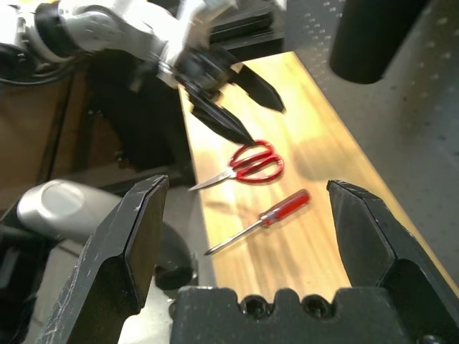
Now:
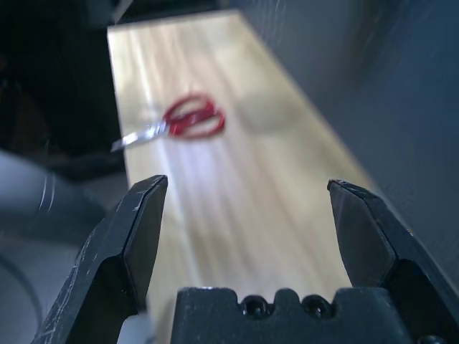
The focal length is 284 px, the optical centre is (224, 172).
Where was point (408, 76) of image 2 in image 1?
[450, 149]
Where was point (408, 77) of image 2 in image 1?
[450, 150]
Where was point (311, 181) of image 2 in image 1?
hidden
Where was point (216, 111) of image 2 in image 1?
[274, 156]
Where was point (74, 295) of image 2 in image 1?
on the gripper
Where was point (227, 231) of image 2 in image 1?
[284, 267]
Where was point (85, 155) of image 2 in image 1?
[149, 170]
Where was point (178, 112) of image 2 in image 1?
[242, 156]
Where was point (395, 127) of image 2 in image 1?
[438, 189]
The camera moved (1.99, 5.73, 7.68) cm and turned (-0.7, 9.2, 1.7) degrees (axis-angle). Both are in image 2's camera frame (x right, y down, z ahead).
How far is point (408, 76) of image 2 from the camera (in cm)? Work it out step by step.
Match in image 1: (450, 149)
Lens distortion: small
With the camera's turn undone = (450, 149) rotated by (0.7, -9.2, -1.7) degrees = (383, 143)
Parallax in y = 143 - 76 = 67 px
Pixels from centre = 143 - 172 = -29 px
Depth = (focal length * move down - pixels from centre * move ahead) / parallax = (284 * 5.73 - (-29) * 7.68) / 67 = (1627.32 - (-222.72)) / 67 = 1850.04 / 67 = 27.6 cm
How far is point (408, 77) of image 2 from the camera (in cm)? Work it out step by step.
Match in image 1: (450, 150)
Lens distortion: small
With the camera's turn undone = (450, 150) rotated by (0.7, -9.2, -1.7) degrees = (383, 144)
Parallax in y = 144 - 77 = 67 px
Pixels from centre = 144 - 172 = -28 px
Depth = (focal length * move down - pixels from centre * move ahead) / parallax = (284 * 5.73 - (-28) * 7.68) / 67 = (1627.32 - (-215.04)) / 67 = 1842.36 / 67 = 27.5 cm
